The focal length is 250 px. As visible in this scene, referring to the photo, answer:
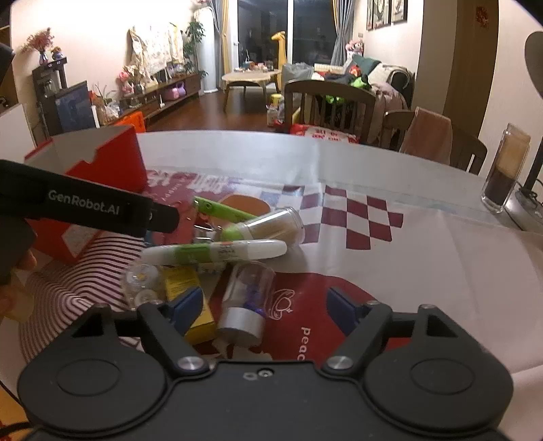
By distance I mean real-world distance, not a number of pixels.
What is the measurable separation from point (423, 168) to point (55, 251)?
0.66m

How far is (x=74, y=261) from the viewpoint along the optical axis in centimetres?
25.8

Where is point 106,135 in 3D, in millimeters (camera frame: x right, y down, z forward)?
(-281, -169, 355)

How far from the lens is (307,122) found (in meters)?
1.75

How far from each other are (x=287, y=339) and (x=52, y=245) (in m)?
0.30

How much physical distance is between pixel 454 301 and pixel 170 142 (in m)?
0.61

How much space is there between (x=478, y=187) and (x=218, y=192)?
549 millimetres

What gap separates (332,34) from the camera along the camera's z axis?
11.167 feet

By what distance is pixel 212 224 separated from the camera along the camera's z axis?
297mm

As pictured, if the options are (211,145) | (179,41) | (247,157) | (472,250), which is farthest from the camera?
(179,41)

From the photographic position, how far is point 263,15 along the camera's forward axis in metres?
3.40

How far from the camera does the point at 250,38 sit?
3.77 meters

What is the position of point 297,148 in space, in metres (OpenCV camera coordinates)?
(0.061, -0.168, 0.487)

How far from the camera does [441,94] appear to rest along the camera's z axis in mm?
1411

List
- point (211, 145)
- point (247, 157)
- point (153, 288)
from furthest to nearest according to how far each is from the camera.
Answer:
point (211, 145) > point (247, 157) > point (153, 288)

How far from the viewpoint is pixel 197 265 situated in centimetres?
23.7

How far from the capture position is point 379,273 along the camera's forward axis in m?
0.26

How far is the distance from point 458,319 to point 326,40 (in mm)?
4946

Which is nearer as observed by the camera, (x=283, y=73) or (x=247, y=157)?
(x=247, y=157)

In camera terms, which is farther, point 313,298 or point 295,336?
point 313,298

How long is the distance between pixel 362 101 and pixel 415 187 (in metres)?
0.86

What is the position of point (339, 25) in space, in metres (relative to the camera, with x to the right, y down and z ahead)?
(1.279, -3.618, 3.180)
